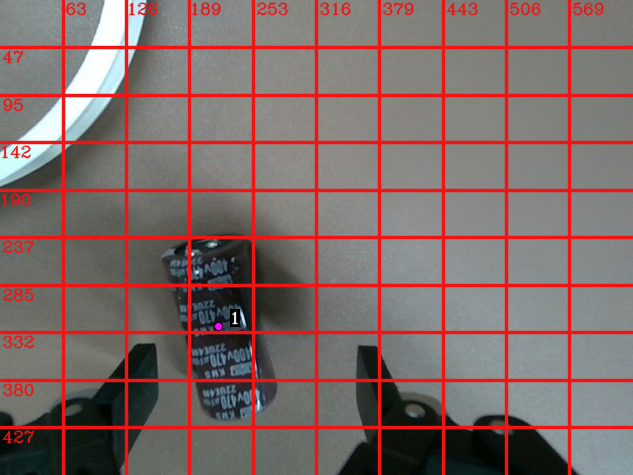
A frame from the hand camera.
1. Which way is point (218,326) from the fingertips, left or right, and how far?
My estimate is 0.5 inches to the left.
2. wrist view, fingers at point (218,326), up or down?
Head up to aim at point (218,326).
